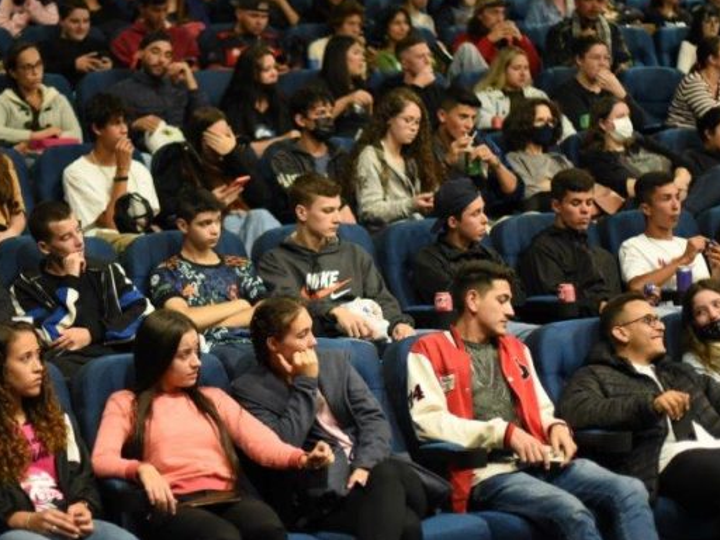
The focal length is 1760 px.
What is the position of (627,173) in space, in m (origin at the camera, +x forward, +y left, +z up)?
(7.78, -1.17, 0.42)

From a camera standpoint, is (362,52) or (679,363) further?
(362,52)

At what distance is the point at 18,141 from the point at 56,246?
201 cm

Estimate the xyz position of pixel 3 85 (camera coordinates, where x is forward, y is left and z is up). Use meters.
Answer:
(7.49, 1.53, 0.79)

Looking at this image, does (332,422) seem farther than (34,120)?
No

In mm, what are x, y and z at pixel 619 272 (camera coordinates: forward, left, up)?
(6733, -980, -8)

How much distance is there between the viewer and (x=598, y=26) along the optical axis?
32.3 ft

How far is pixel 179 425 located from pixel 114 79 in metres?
3.51

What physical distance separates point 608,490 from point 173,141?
9.56 feet

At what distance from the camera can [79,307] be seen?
540cm

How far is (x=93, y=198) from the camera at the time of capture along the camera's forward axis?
6549mm

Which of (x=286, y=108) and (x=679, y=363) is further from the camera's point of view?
(x=286, y=108)

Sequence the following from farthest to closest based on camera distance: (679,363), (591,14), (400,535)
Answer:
(591,14), (679,363), (400,535)

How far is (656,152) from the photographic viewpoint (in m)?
7.98

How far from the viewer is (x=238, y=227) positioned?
6515 millimetres

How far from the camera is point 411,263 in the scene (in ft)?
21.2

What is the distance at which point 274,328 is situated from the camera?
5.00 meters

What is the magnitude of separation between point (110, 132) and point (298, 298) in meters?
1.53

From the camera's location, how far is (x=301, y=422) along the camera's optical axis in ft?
16.4

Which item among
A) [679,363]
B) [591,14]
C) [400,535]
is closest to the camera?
[400,535]

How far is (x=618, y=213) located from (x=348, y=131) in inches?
53.8

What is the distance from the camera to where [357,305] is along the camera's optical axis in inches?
227

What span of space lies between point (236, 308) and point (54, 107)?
7.29 ft
